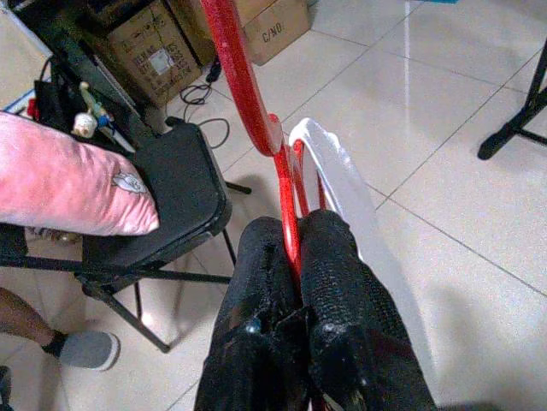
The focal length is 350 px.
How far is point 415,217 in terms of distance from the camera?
0.960 meters

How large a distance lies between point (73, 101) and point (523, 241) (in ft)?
4.901

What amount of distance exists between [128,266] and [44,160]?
270 millimetres

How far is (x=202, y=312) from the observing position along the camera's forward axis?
1066 mm

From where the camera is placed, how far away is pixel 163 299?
1.150 meters

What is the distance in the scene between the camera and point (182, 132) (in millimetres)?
938

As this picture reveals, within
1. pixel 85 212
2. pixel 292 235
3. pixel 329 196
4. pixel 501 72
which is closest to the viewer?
pixel 292 235

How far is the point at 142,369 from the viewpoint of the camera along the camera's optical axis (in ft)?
3.419

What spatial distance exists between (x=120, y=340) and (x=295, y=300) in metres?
1.260

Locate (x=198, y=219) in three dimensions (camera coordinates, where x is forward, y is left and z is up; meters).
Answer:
(0.753, 0.173, -0.036)

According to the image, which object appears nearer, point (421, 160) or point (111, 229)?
point (111, 229)

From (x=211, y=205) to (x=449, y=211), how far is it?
0.631 m

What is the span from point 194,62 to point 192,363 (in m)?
1.385

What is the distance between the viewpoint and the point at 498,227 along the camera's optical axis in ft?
2.874

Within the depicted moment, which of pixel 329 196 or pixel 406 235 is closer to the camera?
pixel 329 196

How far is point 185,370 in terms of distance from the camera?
98.6 centimetres

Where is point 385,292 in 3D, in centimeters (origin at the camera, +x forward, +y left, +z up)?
(6.6, -2.0, -1.7)

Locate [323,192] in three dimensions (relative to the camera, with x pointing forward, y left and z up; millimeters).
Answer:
(173, -22, 5)

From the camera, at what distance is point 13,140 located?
639 millimetres

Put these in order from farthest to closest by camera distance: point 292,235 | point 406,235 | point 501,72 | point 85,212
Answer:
point 501,72, point 406,235, point 85,212, point 292,235

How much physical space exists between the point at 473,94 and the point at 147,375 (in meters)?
1.334

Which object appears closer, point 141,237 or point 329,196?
point 329,196

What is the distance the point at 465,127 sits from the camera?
1068 millimetres
